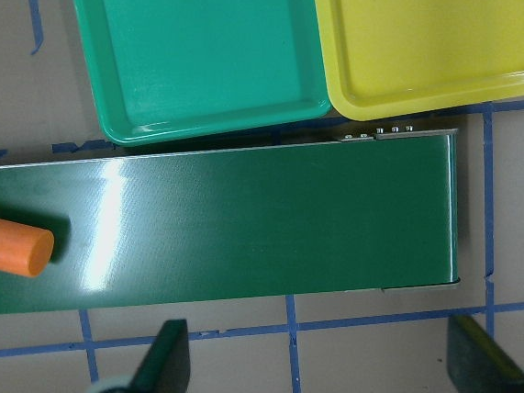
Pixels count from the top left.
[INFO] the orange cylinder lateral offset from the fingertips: left: 26 cm
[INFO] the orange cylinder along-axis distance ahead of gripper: 23 cm
